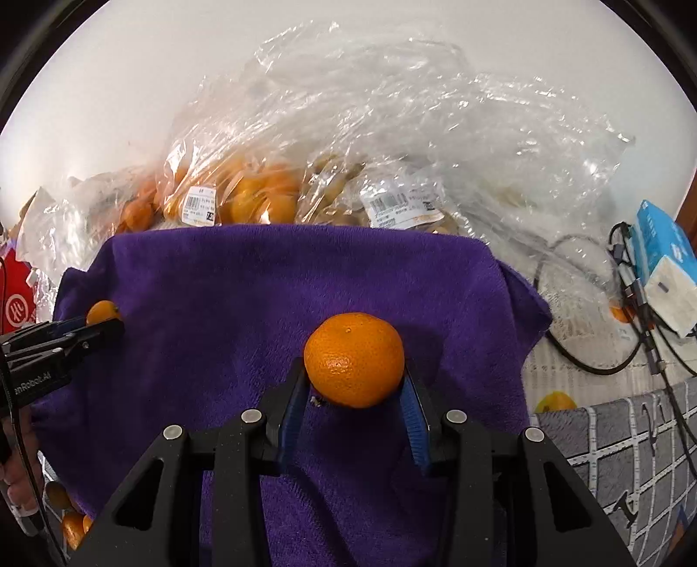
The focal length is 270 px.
[request] Is the width of the bigger mandarin at (354, 353) above 3 inches? Reply YES or NO.
[reply] NO.
[request] Can you estimate how far the bigger mandarin at (354, 353) is from the purple towel at (218, 308)? No need to be exact. Write numbers in words.
[reply] Four inches.
